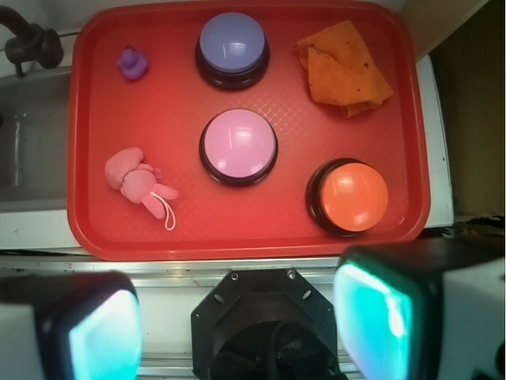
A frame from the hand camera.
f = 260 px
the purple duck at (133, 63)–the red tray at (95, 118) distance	7.6 centimetres
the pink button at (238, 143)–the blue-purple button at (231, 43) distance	10.7 centimetres
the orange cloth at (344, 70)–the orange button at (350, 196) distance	13.7 centimetres
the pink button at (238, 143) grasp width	7.6 centimetres
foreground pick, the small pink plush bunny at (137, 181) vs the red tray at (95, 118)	the small pink plush bunny
